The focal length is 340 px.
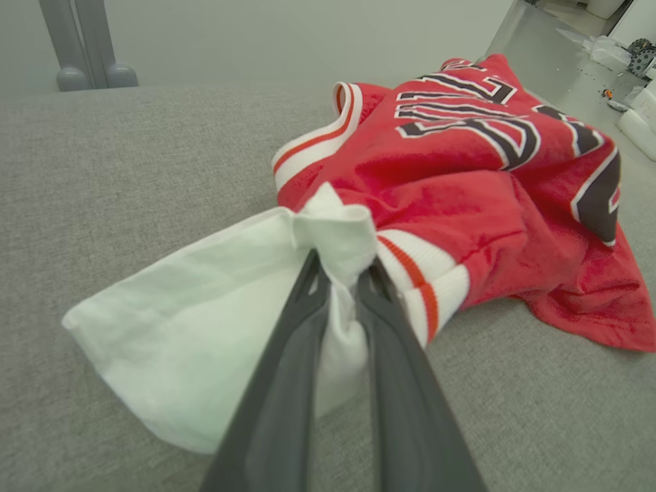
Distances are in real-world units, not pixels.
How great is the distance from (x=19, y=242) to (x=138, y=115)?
121 mm

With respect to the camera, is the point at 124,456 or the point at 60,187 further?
the point at 60,187

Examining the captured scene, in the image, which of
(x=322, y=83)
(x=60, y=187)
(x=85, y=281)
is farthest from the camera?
(x=322, y=83)

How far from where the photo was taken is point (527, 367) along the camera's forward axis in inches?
6.81

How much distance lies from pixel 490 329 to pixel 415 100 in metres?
0.130

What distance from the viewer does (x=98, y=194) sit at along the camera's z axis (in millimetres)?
175

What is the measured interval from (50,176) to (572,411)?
301 mm

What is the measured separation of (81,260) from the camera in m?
0.150

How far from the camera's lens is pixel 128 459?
0.368 ft

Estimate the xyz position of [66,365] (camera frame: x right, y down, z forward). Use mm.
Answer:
(-98, 45, 124)

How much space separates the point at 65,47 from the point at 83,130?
0.370 meters

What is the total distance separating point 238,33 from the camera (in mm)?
545

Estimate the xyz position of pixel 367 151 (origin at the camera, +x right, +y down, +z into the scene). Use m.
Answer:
(0.015, -0.035, 0.123)

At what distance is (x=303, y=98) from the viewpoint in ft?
0.979

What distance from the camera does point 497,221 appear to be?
0.108m

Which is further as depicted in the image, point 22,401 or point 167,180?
point 167,180

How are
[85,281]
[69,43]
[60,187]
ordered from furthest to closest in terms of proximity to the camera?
[69,43] > [60,187] > [85,281]

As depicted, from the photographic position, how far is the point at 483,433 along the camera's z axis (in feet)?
0.484

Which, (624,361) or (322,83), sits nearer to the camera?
(624,361)

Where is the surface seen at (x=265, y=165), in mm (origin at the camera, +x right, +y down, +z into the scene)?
(-41, -54, 218)

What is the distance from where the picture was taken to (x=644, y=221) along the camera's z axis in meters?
0.306

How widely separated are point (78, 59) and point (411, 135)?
558mm

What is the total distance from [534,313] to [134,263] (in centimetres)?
21.7
